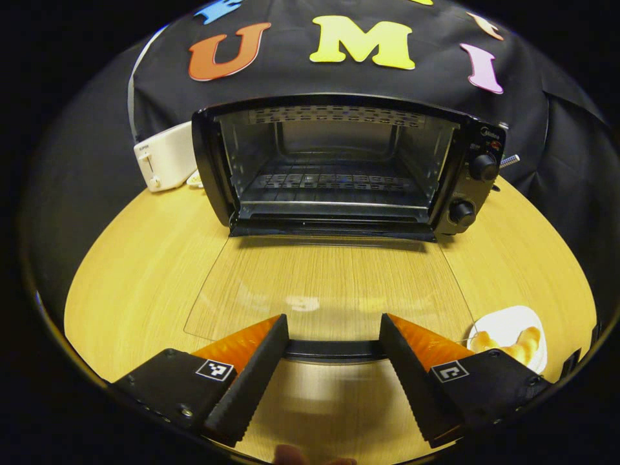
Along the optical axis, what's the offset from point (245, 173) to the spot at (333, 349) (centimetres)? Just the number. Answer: -11.9
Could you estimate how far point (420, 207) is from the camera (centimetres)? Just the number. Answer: 22.1
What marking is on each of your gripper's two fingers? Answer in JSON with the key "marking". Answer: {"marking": "a black-and-white square marker"}
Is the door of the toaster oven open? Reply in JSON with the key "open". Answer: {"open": true}
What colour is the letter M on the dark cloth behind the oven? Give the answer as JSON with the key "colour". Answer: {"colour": "yellow"}
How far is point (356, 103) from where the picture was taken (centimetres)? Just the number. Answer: 14.5
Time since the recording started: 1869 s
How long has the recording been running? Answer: 1869 seconds
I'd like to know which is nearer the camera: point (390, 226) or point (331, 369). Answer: point (331, 369)
